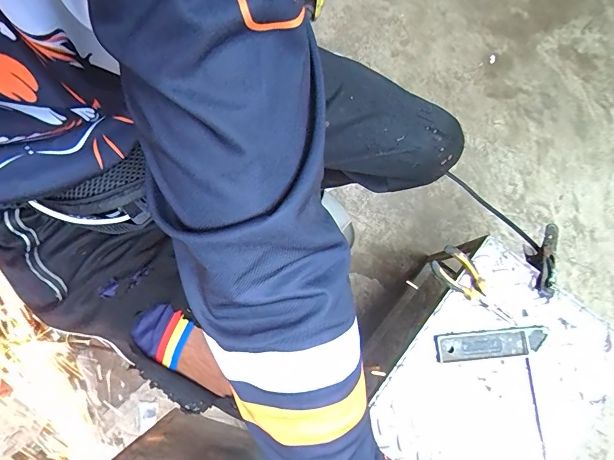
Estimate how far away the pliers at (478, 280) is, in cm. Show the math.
Edges: (444, 249), (515, 325)
Actual span parallel to the image plane ≈ 17.2 cm
Span in the image = √((515 - 444)² + (325 - 249)²) = 104 px
Focal length ≈ 370 px
Distance from the camera = focal length × actual span / span in the image = 370 × 17.2 / 104 = 61.2 cm
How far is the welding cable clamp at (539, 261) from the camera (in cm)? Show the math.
Edges: (550, 223), (544, 297)
Actual span parallel to the image plane ≈ 13.3 cm
Span in the image = √((550 - 544)² + (297 - 223)²) = 74 px
Distance from the camera = focal length × actual span / span in the image = 370 × 13.3 / 74 = 66.5 cm
